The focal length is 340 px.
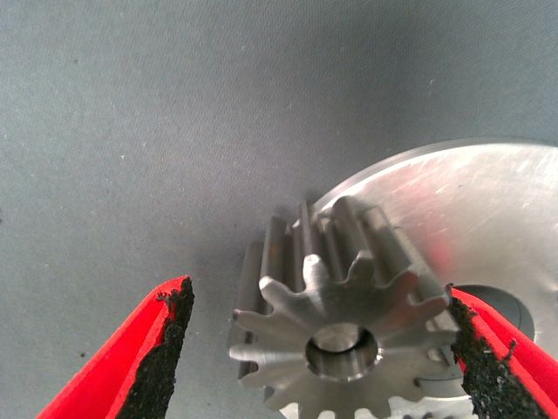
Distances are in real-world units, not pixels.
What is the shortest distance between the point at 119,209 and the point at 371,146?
0.077 m

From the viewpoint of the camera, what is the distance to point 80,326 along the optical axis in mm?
122

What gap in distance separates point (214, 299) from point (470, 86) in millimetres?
100

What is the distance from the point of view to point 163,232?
0.106m

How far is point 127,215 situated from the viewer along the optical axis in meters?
0.104

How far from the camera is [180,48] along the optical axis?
0.279 ft

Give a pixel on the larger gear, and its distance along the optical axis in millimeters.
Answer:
[349, 314], 71 millimeters

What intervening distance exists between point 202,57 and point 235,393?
12.3 centimetres

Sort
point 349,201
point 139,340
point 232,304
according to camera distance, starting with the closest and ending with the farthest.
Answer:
point 139,340 < point 349,201 < point 232,304

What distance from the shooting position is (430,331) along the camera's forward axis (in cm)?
7.4

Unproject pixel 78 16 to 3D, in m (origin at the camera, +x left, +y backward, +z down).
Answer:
(0.051, -0.083, -0.049)

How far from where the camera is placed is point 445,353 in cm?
8.0

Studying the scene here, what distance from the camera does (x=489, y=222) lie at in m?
0.095

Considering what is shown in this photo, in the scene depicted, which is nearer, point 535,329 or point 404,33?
point 404,33

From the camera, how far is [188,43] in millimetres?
85

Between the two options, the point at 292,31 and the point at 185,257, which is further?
the point at 185,257

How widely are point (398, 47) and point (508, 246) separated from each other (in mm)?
65

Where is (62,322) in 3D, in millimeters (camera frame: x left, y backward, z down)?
(81, -122, 39)
